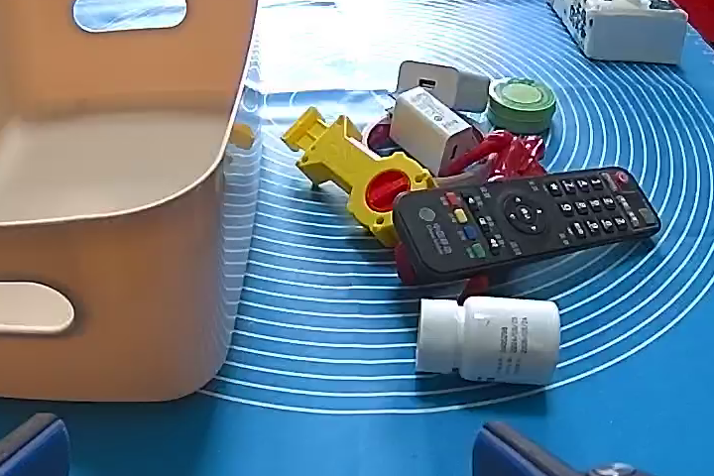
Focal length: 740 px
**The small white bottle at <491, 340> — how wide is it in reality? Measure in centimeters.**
3.5 cm.

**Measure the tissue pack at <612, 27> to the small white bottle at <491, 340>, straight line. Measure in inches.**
14.3 in.

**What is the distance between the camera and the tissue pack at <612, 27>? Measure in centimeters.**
53.0 cm.

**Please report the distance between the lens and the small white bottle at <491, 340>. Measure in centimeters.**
30.0 cm.

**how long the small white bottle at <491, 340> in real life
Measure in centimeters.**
6.2 cm.

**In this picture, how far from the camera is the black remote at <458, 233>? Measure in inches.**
13.5 in.

